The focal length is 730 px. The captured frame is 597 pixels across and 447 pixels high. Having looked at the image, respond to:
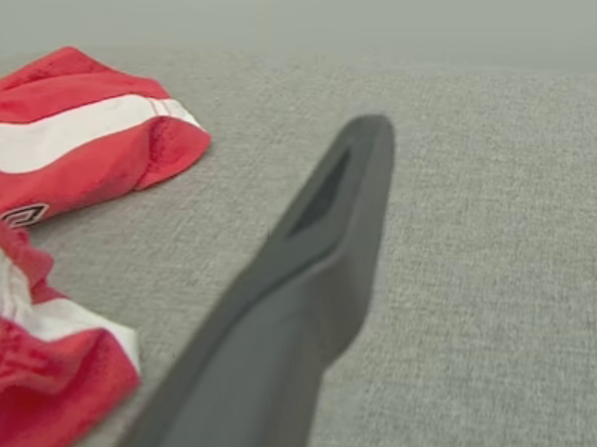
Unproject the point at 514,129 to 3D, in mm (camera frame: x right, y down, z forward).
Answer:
(95, -40, 322)

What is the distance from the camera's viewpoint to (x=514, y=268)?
248 millimetres

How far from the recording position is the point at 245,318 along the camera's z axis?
0.079 meters

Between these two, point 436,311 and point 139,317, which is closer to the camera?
point 436,311

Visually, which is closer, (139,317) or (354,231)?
(354,231)

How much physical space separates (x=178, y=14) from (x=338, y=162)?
72.5 centimetres

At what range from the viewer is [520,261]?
0.251 metres

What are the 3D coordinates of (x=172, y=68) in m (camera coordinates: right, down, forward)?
(-0.067, -0.085, 0.430)

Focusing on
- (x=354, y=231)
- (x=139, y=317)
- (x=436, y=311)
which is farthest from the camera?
(x=139, y=317)

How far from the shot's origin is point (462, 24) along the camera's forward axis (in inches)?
26.22

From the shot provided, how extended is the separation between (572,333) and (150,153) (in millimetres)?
189

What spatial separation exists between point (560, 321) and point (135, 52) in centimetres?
32.9

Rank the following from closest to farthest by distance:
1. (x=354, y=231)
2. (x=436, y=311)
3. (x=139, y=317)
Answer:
(x=354, y=231) → (x=436, y=311) → (x=139, y=317)

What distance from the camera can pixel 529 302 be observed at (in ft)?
0.771

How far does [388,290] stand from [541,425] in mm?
70

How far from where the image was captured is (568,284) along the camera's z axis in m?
0.238

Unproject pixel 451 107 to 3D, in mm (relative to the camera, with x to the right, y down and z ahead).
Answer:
(71, -54, 350)

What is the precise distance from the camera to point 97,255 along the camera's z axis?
295mm

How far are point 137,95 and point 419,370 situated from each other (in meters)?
0.210

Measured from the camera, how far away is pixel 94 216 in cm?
31.5

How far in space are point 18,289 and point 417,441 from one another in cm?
11.0

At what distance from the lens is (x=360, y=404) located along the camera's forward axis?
0.221m
